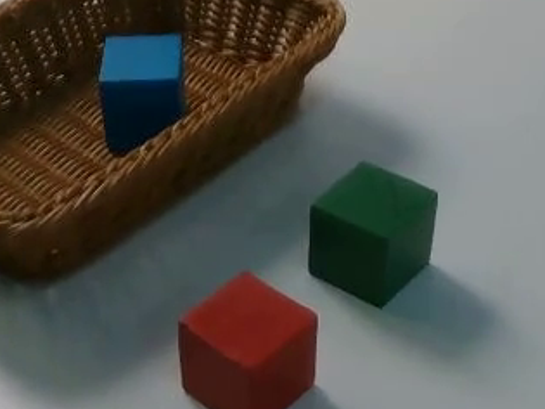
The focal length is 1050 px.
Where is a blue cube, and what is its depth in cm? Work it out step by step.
Pixel: (144, 64)
Edge pixels: (101, 95), (182, 92)
Size in the image = √((182 − 101)² + (95 − 92)²) = 81 px
Real size ≈ 4.9 cm
Distance = focal length × real size ÷ size in the image = 1050 × 4.9 ÷ 81 = 63.5 cm
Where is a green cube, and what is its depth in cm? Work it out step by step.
Pixel: (374, 219)
Edge pixels: (344, 288), (398, 176)
Size in the image = √((398 − 344)² + (288 − 176)²) = 124 px
Real size ≈ 6.7 cm
Distance = focal length × real size ÷ size in the image = 1050 × 6.7 ÷ 124 = 56.7 cm
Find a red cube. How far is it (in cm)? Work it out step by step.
Pixel: (248, 340)
Edge pixels: (191, 312), (305, 390)
Size in the image = √((305 − 191)² + (390 − 312)²) = 138 px
Real size ≈ 7.1 cm
Distance = focal length × real size ÷ size in the image = 1050 × 7.1 ÷ 138 = 54.0 cm
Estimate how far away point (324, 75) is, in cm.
74.3
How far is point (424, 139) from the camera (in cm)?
68.2
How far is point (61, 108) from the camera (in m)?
0.716
